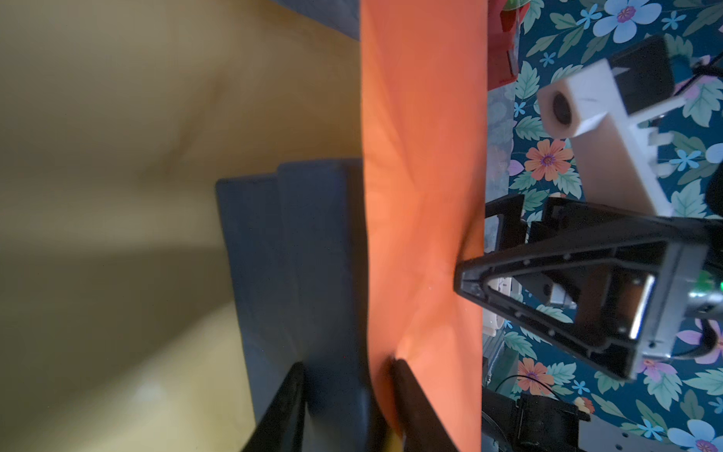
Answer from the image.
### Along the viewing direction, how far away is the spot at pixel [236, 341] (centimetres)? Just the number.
11.9

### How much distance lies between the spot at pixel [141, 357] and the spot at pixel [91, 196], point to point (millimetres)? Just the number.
56

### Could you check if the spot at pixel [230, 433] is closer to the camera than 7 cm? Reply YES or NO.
NO

